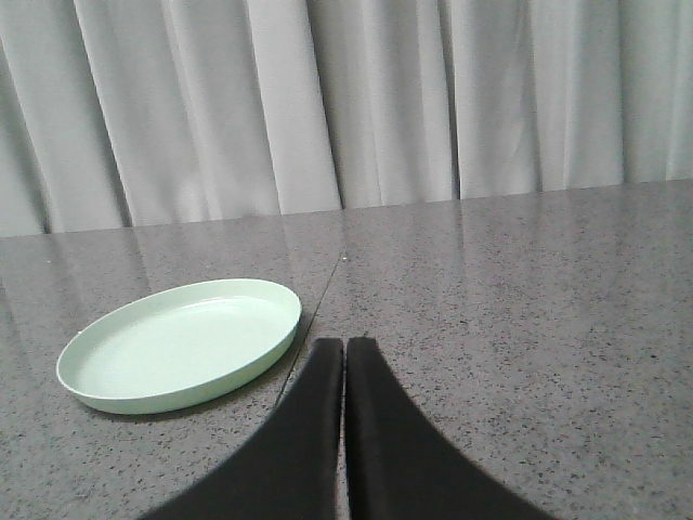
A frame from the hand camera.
Estimate depth: the surface at 569,109.
A: 1146 millimeters
B: 741 millimeters
C: 1774 millimeters
B

How much distance separates the camera from the surface at 615,495?
A: 58 millimeters
B: 247 millimeters
C: 119 millimeters
B

The plate near 181,345 closer than 300 millimeters to the lens?
A: Yes
B: No
B

Find the distance between the plate near 181,345 and the surface at 615,495.
A: 161 millimeters
B: 323 millimeters
B

